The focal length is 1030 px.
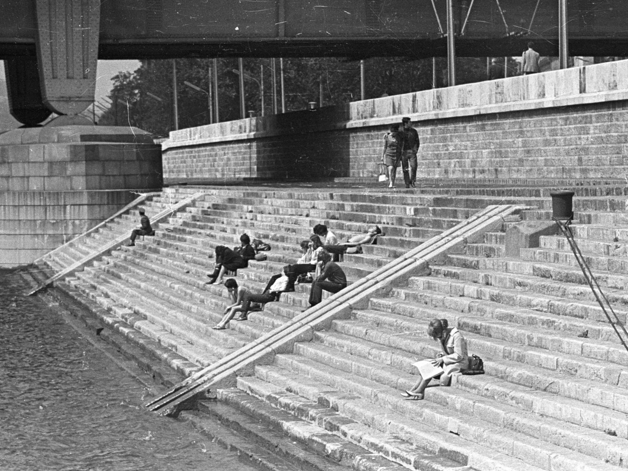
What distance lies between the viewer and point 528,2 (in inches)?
1196

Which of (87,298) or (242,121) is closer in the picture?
(87,298)

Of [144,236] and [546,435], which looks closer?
[546,435]

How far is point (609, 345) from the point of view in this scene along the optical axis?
9012 millimetres

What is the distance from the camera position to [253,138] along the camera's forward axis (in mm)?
41645

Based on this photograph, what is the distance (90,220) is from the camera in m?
28.8

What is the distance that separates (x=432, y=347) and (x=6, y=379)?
651 centimetres

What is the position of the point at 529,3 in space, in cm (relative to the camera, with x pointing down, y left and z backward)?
(-682, -634, -3039)

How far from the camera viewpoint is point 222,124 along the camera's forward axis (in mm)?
45544

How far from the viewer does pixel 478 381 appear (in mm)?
9476

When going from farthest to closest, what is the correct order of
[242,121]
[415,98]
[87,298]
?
[242,121]
[415,98]
[87,298]

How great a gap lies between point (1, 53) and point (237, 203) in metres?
12.4

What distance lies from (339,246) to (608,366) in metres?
6.79

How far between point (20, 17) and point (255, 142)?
48.3 ft

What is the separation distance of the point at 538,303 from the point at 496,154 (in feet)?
39.9

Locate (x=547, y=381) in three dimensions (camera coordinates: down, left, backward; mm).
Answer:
(1264, -2019, -8923)

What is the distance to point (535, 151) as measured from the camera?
20.8m

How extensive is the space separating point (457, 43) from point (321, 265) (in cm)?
1949

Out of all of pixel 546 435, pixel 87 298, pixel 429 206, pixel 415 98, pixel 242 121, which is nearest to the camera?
pixel 546 435

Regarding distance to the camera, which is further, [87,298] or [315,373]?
[87,298]

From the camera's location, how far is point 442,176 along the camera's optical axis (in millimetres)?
24577

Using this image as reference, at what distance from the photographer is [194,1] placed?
2900 cm

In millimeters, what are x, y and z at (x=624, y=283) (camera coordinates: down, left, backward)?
(462, -3013, -10037)
